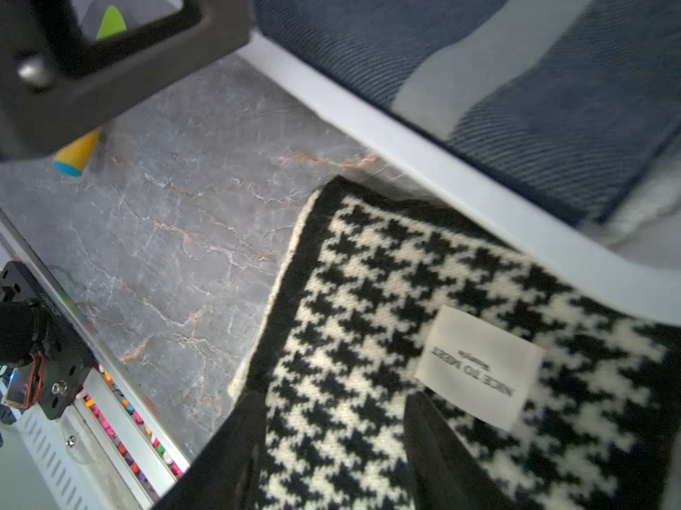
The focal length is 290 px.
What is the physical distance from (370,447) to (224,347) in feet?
0.461

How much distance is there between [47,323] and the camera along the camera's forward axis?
11.46 inches

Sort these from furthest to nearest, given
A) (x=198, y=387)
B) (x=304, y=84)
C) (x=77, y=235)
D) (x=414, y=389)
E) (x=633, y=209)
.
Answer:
(x=77, y=235)
(x=198, y=387)
(x=414, y=389)
(x=304, y=84)
(x=633, y=209)

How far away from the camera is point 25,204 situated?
35.3 cm

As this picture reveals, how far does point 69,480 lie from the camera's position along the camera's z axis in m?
0.262

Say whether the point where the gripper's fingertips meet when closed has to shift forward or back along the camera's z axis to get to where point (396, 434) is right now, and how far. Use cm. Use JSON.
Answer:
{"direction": "forward", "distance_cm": 5.7}

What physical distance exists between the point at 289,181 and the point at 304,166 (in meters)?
0.017

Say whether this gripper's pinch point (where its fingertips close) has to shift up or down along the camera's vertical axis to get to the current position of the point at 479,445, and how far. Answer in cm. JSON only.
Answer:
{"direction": "down", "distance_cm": 3.6}

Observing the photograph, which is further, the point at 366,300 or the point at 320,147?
the point at 320,147

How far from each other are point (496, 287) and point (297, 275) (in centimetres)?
11.0

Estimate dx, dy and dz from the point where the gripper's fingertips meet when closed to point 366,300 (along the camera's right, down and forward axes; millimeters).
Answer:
(18, -25, 71)

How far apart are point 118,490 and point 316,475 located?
0.214 m

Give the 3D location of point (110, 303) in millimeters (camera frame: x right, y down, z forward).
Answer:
(-234, 46, 281)

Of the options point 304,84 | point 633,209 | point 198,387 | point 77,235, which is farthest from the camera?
point 77,235

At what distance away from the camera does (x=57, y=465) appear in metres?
0.269

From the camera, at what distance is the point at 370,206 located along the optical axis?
17.6cm

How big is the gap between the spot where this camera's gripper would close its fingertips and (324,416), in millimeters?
78

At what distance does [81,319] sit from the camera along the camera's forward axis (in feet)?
0.954

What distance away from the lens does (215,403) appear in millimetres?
230

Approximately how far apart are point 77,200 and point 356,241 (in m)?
0.356

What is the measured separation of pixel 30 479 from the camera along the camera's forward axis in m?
0.276

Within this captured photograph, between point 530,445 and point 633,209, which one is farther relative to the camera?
point 530,445

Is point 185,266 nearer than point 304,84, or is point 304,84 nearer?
point 304,84

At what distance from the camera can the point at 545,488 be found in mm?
132

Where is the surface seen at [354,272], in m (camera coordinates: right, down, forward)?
(0.008, 0.010, 0.171)

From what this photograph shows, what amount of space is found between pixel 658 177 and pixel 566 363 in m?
0.081

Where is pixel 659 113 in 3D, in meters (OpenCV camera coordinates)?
(0.104, -0.043, 0.098)
